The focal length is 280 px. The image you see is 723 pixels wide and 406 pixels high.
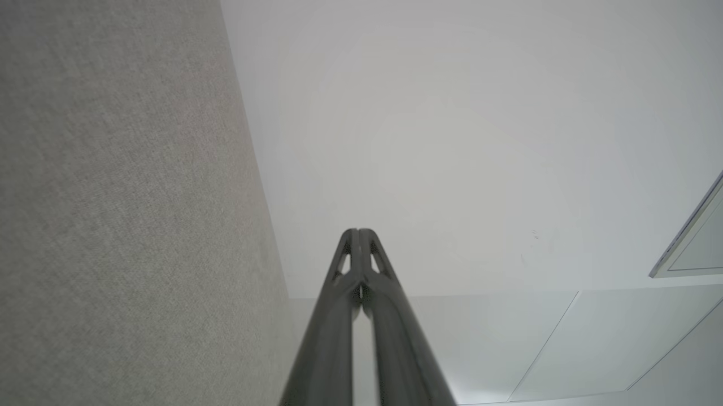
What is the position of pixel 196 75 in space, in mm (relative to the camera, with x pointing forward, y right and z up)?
(253, -151, 111)

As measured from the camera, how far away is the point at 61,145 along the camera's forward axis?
0.132m

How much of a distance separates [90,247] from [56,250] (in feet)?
0.057

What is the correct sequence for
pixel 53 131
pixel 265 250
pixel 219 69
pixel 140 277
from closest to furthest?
1. pixel 53 131
2. pixel 140 277
3. pixel 219 69
4. pixel 265 250

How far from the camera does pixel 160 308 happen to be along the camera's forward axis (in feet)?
0.645

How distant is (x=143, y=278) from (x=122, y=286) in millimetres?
17

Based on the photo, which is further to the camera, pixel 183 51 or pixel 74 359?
pixel 183 51

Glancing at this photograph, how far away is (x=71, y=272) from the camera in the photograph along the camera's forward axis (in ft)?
0.444

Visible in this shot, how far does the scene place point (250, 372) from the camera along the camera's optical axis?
0.350 meters

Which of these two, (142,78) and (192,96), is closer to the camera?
(142,78)

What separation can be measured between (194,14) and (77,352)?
27.8cm

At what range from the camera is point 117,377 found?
0.525 feet

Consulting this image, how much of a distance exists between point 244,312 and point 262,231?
0.406 feet

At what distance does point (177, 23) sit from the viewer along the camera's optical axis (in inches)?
8.91

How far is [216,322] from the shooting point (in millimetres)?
272

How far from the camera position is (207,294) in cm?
25.7

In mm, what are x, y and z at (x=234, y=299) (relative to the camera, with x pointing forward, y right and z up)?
(313, -143, -120)

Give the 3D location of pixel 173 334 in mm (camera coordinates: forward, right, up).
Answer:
(209, -144, -108)

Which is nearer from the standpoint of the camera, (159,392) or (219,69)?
(159,392)

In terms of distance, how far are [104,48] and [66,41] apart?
0.024 m

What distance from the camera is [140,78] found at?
18.5 centimetres

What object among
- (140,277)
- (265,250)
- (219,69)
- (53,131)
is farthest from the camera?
(265,250)

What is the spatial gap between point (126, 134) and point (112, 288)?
0.312 ft
